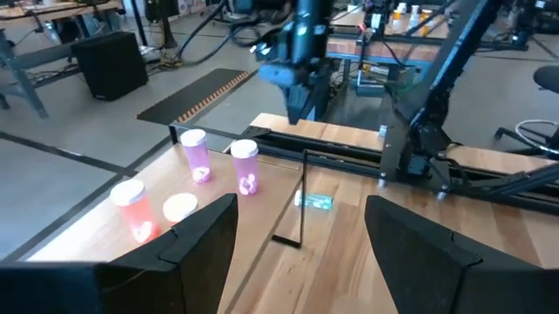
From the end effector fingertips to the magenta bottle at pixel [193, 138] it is 23.9 centimetres.
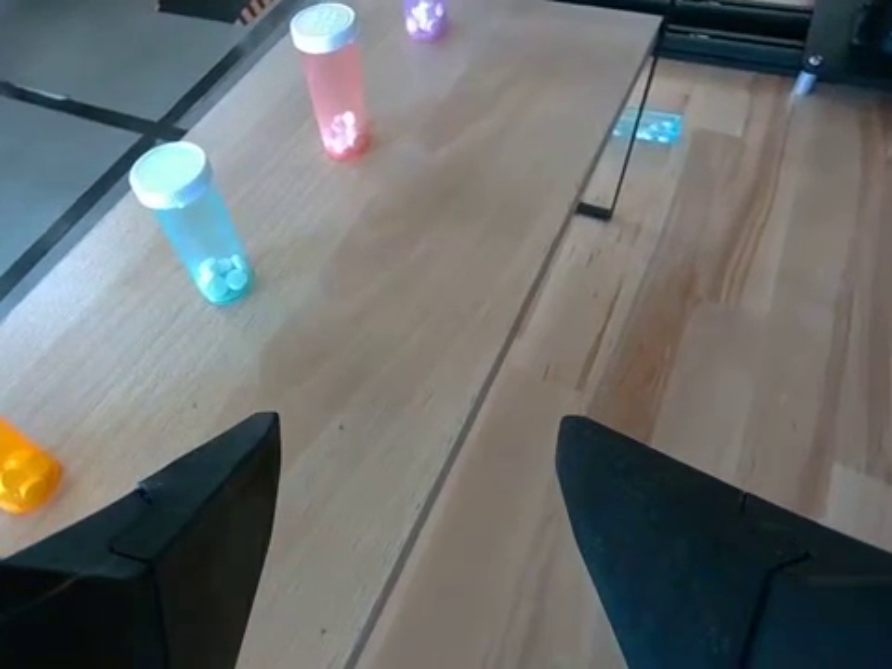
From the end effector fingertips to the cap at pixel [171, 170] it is 13.9 centimetres.
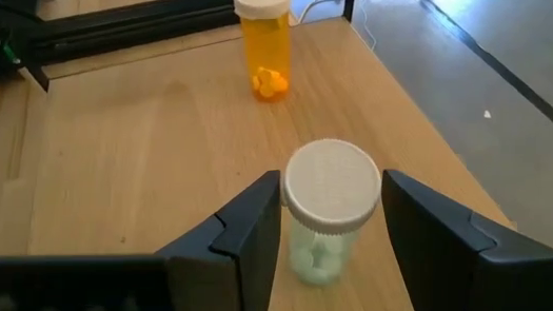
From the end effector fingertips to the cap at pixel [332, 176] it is 1.8 centimetres.
